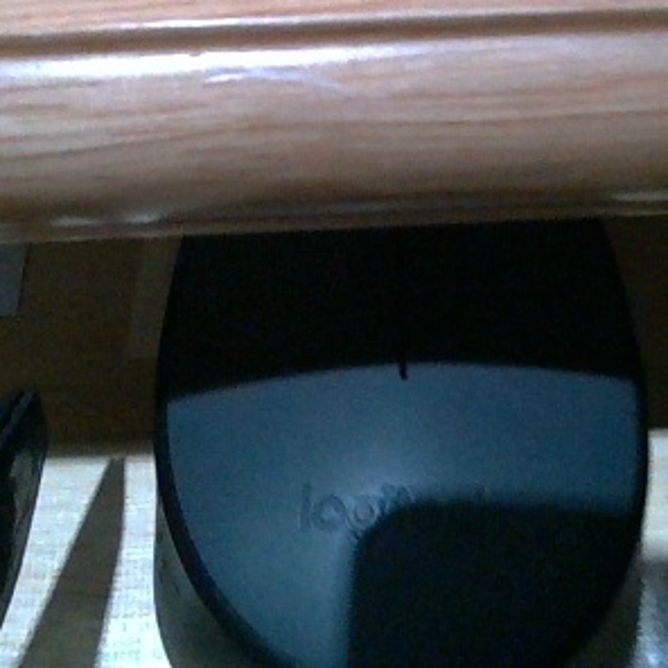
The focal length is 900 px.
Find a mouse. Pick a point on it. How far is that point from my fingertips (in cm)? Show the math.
Where the fingertips would meet: at (383, 417), depth ≈ 10.0 cm
Mouse: at (405, 409), depth ≈ 9.9 cm
Ahead = object depth - fingertip depth = 9.9 - 10.0 = -0.1 cm
Right of the fingertips ≈ 0.2 cm
Down from the fingertips ≈ -0.1 cm
Straight-line distance = √(ahead² + right² + down²) = √((-0.1)² + 0.2² + (-0.1)²) = 0.2 cm
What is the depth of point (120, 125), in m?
0.06
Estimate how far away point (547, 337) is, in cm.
10.6
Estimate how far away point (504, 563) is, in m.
0.09
